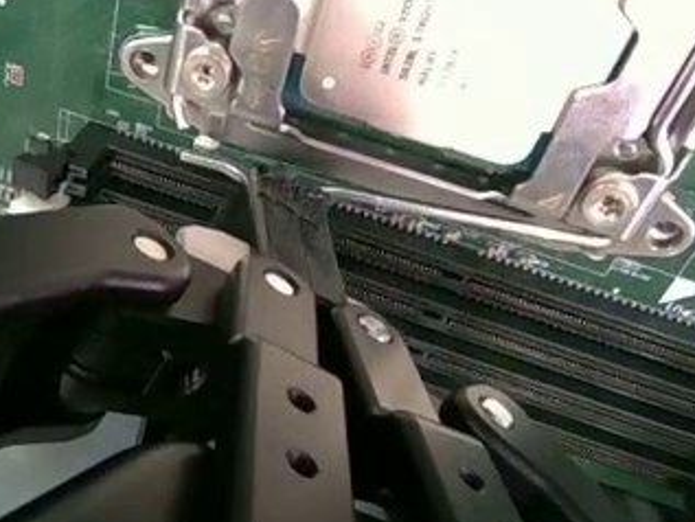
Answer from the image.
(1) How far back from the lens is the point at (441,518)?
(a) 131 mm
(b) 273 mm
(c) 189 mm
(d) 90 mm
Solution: d
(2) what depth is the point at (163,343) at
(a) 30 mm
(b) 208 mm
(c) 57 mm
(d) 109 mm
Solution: d
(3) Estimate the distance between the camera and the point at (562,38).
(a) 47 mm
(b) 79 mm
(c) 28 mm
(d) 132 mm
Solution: d
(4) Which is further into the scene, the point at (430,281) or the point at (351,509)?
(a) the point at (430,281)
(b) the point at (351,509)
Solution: a
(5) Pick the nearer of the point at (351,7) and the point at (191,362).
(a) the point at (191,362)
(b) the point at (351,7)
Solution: a
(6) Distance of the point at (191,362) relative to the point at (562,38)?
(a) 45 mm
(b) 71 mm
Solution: b
